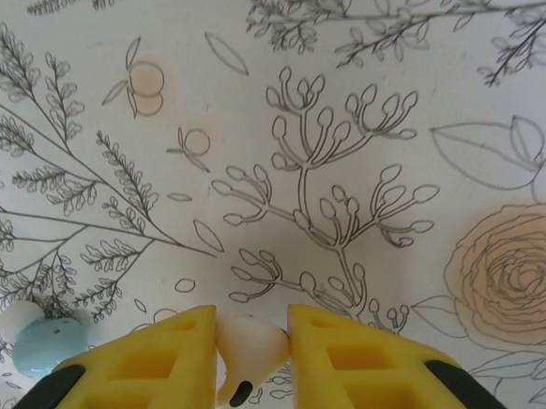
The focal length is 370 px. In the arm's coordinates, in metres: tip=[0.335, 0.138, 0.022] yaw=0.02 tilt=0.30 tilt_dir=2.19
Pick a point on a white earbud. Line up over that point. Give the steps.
White earbud: pixel (248, 355)
Going straight down, the gripper lands at: (253, 323)
Offset right in the image ≈ 0.000 m
Offset up in the image ≈ -0.006 m
Image right, in the arm's axes = (cos(yaw), sin(yaw)) = (cos(0.02), sin(0.02)) = (1.000, 0.020)
Image up, in the arm's axes = (-sin(yaw), cos(yaw)) = (-0.020, 1.000)
Move = offset right × image right + offset up × image up = 0.000 × (1.000, 0.020) + (-0.006) × (-0.020, 1.000) = (0.000, -0.006) m
Target = tip + move = (0.335, 0.138) + (0.000, -0.006) = (0.335, 0.132) m
Distance to move = √(0.000² + (-0.006)²) = 0.006 m
Lined up before moving (within 0.02 m)? 0.006 < 0.02, so yes
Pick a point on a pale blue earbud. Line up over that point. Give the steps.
Pale blue earbud: pixel (47, 345)
Going straight down, the gripper lands at: (253, 323)
Offset right in the image ≈ -0.058 m
Offset up in the image ≈ -0.010 m
Image right, in the arm's axes = (cos(yaw), sin(yaw)) = (cos(0.02), sin(0.02)) = (1.000, 0.020)
Image up, in the arm's axes = (-sin(yaw), cos(yaw)) = (-0.020, 1.000)
Move = offset right × image right + offset up × image up = -0.058 × (1.000, 0.020) + (-0.010) × (-0.020, 1.000) = (-0.058, -0.011) m
Target = tip + move = (0.335, 0.138) + (-0.058, -0.011) = (0.277, 0.127) m
Distance to move = √((-0.058)² + (-0.011)²) = 0.059 m
Lined up before moving (within 0.02 m)? 0.059 ≥ 0.02, so no
